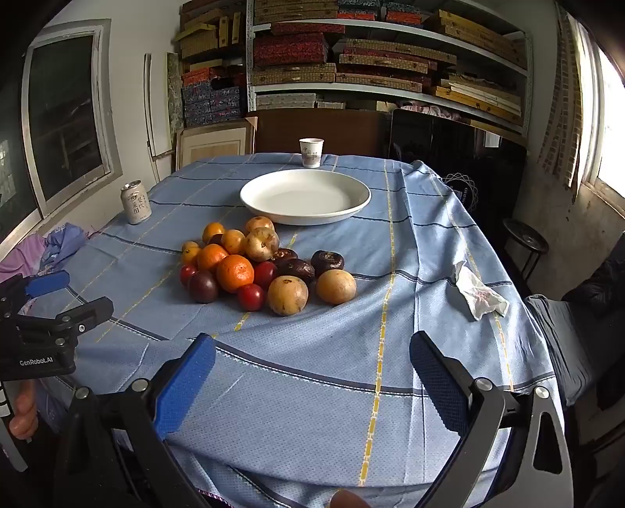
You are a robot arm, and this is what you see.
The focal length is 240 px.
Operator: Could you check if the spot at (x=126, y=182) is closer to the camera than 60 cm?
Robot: No.
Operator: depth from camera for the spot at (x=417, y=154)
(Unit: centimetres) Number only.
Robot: 121.3
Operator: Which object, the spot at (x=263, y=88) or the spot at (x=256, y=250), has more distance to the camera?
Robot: spot at (x=263, y=88)
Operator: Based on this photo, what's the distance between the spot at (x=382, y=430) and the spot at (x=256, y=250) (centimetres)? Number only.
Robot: 23.8
